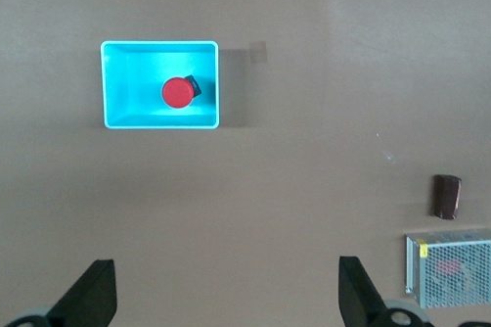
Give the distance from the end effector fingertips to the red button at (177, 92). I need it in cm. Tell me briefly.

Around 32.6 cm, I'd say.

